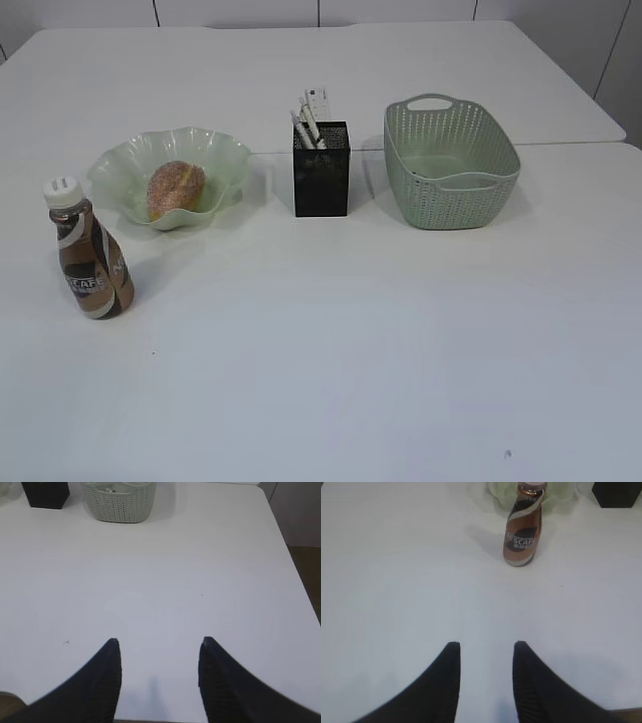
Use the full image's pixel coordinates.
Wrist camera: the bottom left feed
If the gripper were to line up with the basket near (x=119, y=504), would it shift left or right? In this image, the basket near (x=119, y=504) sits on the gripper's left.
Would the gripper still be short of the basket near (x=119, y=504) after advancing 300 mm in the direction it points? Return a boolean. True
